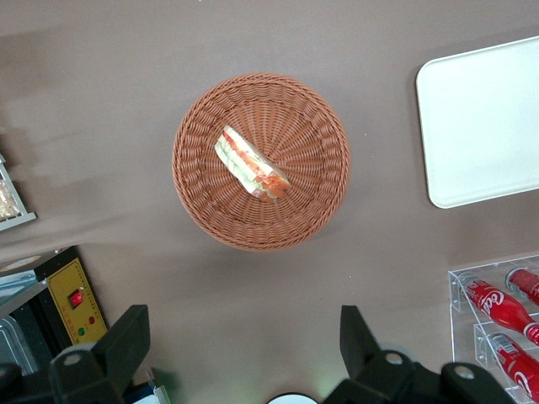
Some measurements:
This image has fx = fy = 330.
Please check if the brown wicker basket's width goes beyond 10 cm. Yes.
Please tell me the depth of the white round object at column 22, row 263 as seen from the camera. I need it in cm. 57.4
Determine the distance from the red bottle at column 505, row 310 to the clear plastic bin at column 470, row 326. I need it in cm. 16.7
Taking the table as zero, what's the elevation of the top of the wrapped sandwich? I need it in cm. 13.1
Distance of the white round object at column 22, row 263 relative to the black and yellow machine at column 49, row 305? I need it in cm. 12.5
